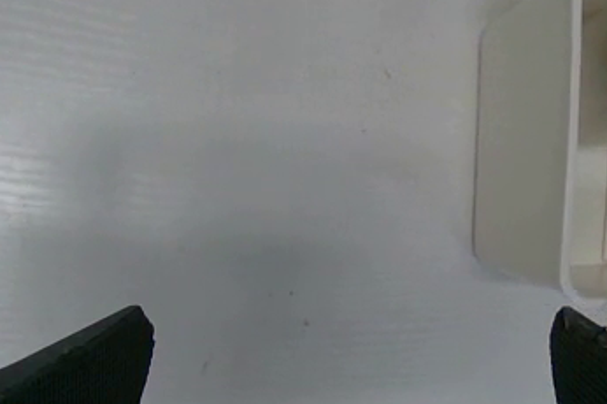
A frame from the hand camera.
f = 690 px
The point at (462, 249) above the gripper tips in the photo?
Yes.
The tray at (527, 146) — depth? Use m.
Approximately 0.304 metres.
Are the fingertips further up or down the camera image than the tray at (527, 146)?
The fingertips are further down in the camera image.
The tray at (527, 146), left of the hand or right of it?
Pretty sure it's right.
